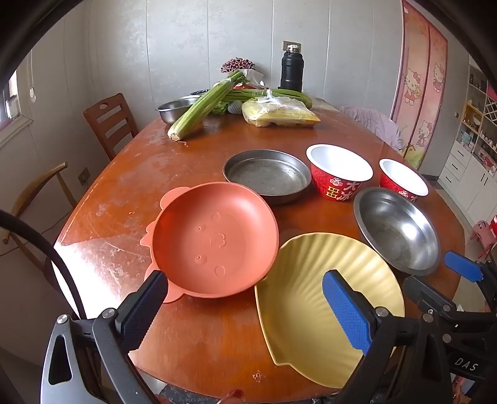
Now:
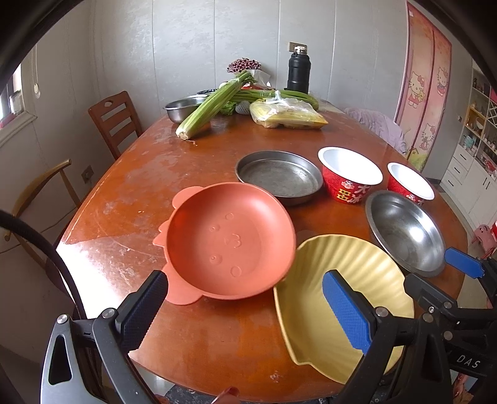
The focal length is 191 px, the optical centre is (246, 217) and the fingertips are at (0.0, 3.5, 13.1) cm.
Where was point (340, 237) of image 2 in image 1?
[327, 235]
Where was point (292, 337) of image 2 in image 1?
[272, 338]
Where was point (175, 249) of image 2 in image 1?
[160, 249]
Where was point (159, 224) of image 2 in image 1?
[146, 225]
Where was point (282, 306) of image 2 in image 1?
[263, 307]
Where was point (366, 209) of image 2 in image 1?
[354, 207]
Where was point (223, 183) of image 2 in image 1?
[209, 183]
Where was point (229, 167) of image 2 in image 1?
[219, 167]
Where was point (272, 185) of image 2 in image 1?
[261, 184]
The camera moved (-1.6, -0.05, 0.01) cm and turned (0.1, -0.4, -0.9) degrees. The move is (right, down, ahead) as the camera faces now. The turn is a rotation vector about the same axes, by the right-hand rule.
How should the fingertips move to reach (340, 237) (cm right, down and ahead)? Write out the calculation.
In image 1: (327, 235)
Lens distortion: too large to triangulate
Depth by eye ≈ 18.9 cm
Right of the camera ≈ 10.3 cm
Down from the camera ≈ 2.2 cm
From the fingertips = (right, down, depth) − fingertips = (10.3, 2.2, 18.9) − (0.0, 3.5, 13.1) = (10.3, -1.3, 5.8) cm
Between the fingers? no
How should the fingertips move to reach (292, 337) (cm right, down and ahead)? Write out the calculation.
In image 1: (272, 338)
Lens distortion: too large to triangulate
Depth by eye ≈ 12.7 cm
Right of the camera ≈ 3.6 cm
Down from the camera ≈ 9.6 cm
From the fingertips = (right, down, depth) − fingertips = (3.6, 9.6, 12.7) − (0.0, 3.5, 13.1) = (3.6, 6.1, -0.4) cm
Between the fingers? no
